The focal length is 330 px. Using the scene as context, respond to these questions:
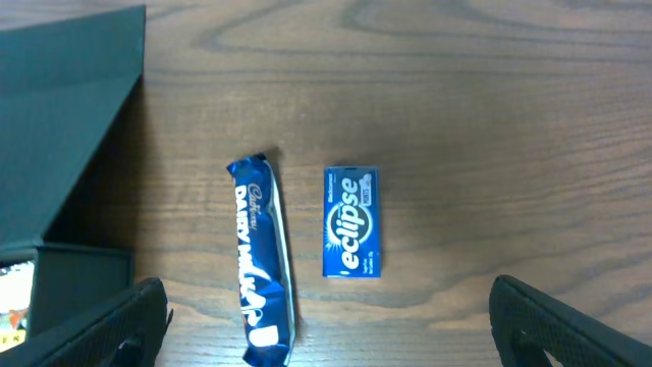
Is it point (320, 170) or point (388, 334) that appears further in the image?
point (320, 170)

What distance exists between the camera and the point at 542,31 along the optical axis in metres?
0.278

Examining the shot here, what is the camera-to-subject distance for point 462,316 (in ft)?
0.743

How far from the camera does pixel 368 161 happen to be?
0.861 ft

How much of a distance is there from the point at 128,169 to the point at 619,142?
39.3 centimetres

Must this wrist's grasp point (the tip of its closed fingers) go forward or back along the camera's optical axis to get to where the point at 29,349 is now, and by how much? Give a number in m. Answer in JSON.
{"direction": "back", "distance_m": 0.034}

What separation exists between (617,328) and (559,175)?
0.107 metres

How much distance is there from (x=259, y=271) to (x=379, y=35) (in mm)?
223

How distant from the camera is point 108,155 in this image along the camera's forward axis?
0.941 ft

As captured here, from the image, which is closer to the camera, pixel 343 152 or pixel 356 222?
pixel 356 222

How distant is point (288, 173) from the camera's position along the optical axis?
26.6cm

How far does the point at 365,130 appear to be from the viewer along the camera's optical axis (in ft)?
0.884

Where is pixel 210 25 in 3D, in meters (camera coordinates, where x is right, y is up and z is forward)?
(-0.107, 0.149, 0.313)

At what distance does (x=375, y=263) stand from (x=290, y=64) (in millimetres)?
185

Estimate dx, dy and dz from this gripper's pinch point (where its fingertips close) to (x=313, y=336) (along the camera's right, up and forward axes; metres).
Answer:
(-0.007, -0.074, 0.138)

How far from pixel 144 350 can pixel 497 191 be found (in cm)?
24.3

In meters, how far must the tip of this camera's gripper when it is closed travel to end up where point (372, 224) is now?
0.136

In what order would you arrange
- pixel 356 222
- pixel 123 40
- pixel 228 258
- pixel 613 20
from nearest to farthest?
pixel 356 222 < pixel 228 258 < pixel 613 20 < pixel 123 40

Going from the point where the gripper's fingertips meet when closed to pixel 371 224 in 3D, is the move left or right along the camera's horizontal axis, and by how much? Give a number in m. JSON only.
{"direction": "right", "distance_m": 0.033}

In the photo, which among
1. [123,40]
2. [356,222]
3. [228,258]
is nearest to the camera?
[356,222]

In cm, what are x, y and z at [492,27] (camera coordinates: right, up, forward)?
(14.7, 13.4, 28.4)

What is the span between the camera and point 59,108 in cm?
27.7

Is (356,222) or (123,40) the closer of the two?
(356,222)

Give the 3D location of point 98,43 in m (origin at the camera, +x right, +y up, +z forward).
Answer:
(-0.219, 0.135, 0.319)

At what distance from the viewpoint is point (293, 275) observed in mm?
245

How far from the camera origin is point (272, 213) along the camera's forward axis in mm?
244

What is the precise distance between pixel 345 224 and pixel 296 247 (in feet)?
0.151
